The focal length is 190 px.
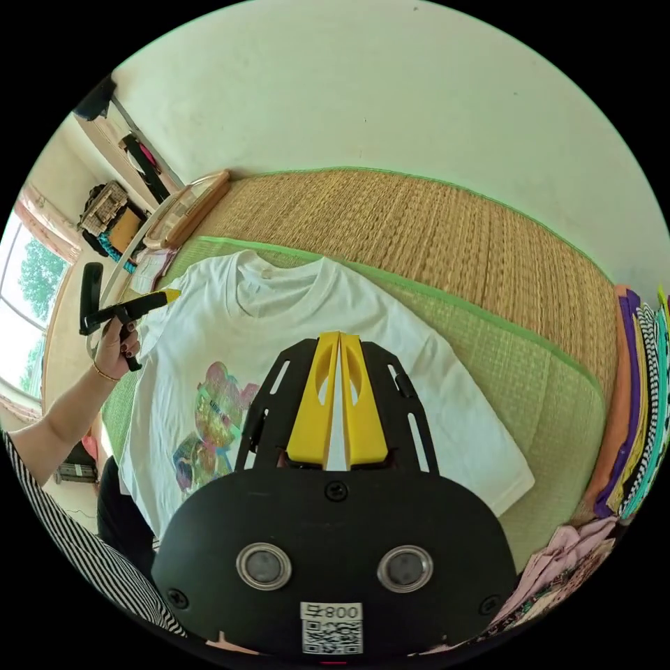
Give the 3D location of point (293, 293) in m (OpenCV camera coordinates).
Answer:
(-0.066, -0.068, 0.277)

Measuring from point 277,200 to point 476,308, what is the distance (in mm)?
451

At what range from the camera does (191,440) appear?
24.8 centimetres

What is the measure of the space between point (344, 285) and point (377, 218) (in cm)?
13.8

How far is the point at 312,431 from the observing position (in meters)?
0.065

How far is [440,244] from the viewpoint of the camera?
23.9cm

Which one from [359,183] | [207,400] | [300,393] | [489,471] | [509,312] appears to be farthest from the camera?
[359,183]

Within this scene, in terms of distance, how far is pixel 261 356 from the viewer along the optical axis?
26.0cm

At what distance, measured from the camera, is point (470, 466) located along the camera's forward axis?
16.0 cm

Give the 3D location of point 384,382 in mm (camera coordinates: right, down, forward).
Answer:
(21, 19, 84)

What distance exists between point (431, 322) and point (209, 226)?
0.602m

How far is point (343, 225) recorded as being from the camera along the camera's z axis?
0.964ft

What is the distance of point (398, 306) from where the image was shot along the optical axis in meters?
0.229

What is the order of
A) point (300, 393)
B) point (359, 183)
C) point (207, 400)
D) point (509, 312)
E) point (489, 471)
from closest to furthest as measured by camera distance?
point (300, 393) → point (489, 471) → point (509, 312) → point (207, 400) → point (359, 183)

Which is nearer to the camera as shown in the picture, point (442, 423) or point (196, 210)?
point (442, 423)

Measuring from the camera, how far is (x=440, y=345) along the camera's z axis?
207 mm

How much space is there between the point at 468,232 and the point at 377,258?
6.13 inches

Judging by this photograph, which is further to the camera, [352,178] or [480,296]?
[352,178]

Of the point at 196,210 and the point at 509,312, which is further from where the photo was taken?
the point at 196,210

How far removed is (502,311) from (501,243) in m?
0.122

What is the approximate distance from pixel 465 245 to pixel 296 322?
0.886 feet

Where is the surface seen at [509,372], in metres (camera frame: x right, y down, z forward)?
(0.203, 0.038, 0.176)

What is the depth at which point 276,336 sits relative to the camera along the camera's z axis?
26.4 centimetres
